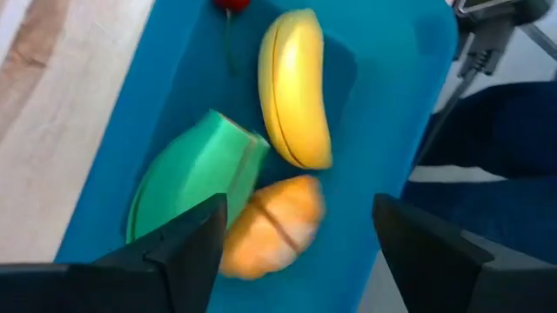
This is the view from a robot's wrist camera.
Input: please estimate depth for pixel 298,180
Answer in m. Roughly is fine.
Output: Pixel 298,180 sits about 0.16 m away.
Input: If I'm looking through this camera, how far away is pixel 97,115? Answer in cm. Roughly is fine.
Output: Pixel 97,115 sits about 15 cm away.
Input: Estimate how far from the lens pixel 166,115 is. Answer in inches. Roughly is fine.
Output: Depth: 6 in.
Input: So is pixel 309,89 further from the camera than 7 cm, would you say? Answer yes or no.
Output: yes
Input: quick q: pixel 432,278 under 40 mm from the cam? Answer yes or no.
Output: no
